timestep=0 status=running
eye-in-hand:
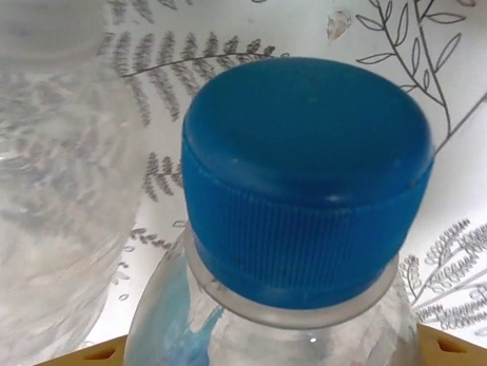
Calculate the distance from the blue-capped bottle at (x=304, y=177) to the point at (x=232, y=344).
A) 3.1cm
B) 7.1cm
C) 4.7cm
A

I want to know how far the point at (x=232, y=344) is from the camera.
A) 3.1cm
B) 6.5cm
B

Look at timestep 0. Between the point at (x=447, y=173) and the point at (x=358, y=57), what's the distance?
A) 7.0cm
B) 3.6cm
B

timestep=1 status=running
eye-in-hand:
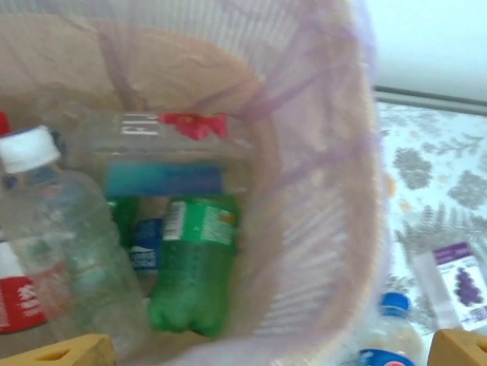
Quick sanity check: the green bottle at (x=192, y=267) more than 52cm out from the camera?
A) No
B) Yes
A

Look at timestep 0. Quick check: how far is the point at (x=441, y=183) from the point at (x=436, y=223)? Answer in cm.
1.3cm

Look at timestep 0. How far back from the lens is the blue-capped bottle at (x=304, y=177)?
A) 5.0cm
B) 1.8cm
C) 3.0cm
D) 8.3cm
A

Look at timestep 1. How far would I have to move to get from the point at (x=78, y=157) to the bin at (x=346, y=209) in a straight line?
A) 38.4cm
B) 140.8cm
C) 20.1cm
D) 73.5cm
C

